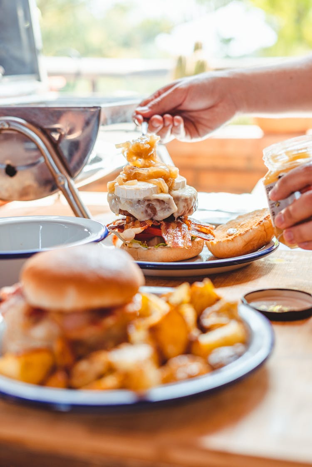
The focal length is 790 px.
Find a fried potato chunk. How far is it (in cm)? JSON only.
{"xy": [219, 338], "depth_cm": 66.7}
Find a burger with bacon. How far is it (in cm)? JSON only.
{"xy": [154, 207], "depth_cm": 93.8}
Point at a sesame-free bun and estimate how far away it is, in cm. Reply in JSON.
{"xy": [80, 279], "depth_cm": 63.5}
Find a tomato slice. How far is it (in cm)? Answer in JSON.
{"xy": [149, 233], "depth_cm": 95.6}
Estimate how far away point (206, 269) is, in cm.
88.8
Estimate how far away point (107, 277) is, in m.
0.64
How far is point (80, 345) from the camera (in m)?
0.65
